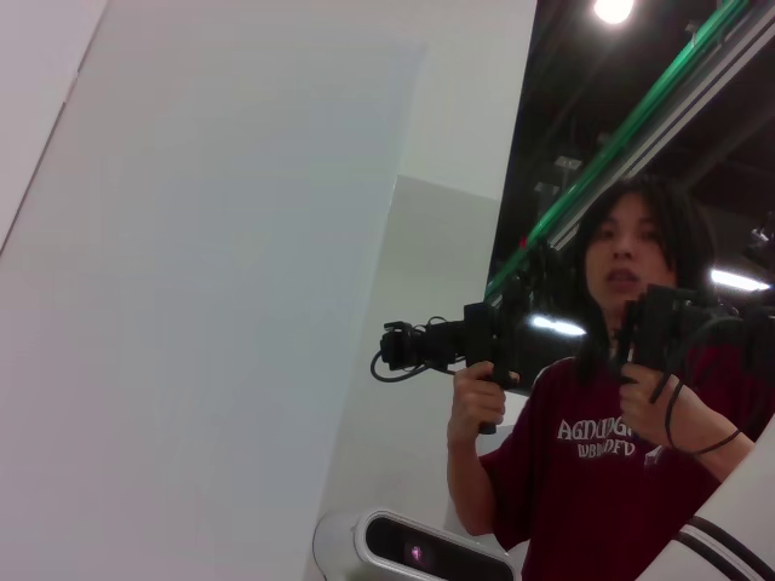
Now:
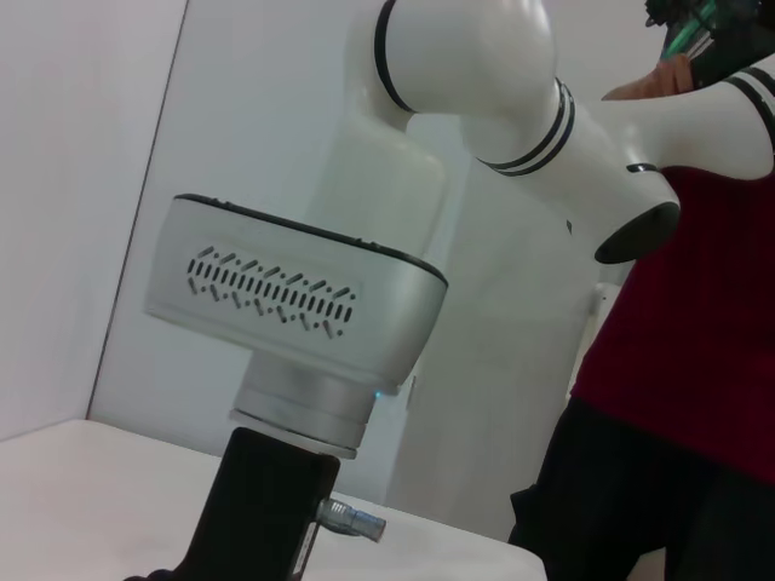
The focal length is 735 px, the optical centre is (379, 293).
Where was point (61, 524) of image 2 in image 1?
out of view
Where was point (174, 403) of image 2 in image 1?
out of view
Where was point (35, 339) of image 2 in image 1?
out of view
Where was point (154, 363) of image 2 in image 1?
out of view
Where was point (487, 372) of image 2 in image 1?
out of view
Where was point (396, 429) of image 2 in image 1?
out of view
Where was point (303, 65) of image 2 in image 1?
[125, 372]
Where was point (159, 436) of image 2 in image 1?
out of view
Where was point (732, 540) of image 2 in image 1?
out of view
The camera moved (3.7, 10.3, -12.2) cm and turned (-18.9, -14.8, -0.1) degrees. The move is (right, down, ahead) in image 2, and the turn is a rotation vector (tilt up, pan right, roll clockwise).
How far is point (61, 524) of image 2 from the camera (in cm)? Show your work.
Match in image 1: out of view, so can't triangulate
Estimated depth ≈ 63.6 cm
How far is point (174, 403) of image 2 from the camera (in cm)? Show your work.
Match in image 1: out of view, so can't triangulate
Estimated depth ≈ 95.9 cm
